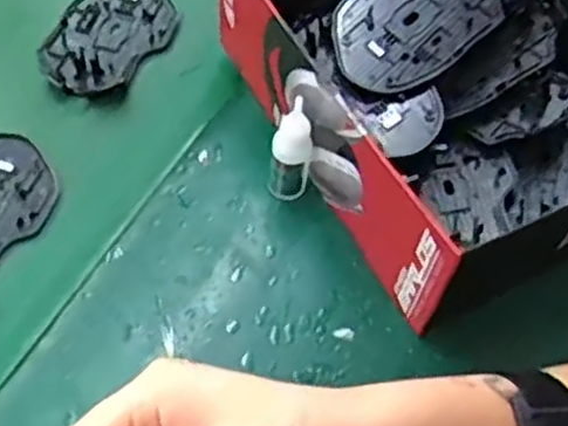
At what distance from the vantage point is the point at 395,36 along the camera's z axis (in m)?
0.495

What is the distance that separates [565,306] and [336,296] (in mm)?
168

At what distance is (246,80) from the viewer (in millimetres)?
528

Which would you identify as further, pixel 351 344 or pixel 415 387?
pixel 351 344

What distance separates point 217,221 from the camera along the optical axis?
18.70 inches

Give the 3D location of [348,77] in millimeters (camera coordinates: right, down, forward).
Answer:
(38, -81, 497)

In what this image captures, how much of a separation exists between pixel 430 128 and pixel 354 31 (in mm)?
76

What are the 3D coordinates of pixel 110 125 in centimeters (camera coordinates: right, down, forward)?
(-10.9, -5.5, 52.1)

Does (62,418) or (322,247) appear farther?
(322,247)

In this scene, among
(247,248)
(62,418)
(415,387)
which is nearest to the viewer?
(415,387)

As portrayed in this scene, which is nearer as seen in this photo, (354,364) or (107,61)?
(354,364)

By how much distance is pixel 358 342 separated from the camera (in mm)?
443

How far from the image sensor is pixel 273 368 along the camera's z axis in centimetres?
43.6

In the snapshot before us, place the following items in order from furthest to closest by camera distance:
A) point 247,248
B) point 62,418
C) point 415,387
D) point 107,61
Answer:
point 107,61, point 247,248, point 62,418, point 415,387

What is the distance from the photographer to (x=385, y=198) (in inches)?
16.22

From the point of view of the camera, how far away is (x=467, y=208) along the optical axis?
465 mm

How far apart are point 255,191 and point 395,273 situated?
101 millimetres

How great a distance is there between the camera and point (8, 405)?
40.6 centimetres

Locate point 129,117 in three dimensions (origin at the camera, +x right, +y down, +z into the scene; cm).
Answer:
(-9.8, -6.1, 52.6)

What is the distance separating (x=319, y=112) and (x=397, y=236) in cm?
8.1

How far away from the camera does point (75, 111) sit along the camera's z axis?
1.725ft

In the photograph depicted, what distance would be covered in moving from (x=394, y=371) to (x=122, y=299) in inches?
5.95

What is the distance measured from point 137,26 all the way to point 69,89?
68mm
